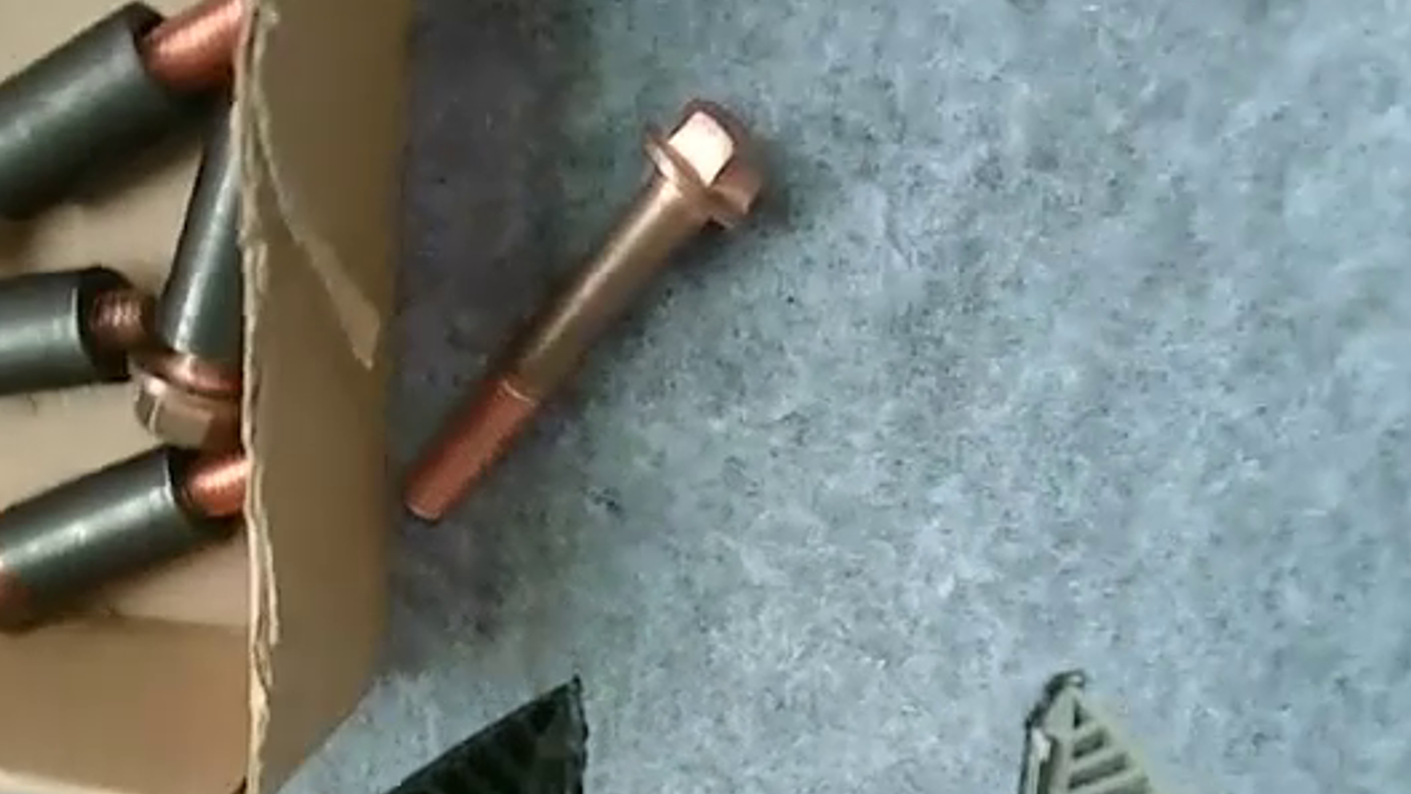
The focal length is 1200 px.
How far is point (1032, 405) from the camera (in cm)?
17.3
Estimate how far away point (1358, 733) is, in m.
0.177
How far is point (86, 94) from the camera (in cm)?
17.2
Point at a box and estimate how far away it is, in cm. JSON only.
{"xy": [324, 290], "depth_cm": 15.7}
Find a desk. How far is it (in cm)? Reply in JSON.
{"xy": [1139, 290], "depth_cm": 16.7}
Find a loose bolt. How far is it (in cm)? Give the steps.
Position in the image: (578, 316)
Opposite edges: (432, 438), (744, 134)
Size in the image = √((744 - 432)² + (438 - 134)²) = 436 px
Actual size ≈ 6.5 cm
Depth = focal length · actual size / size in the image = 1200 · 6.5 / 436 = 17.9 cm
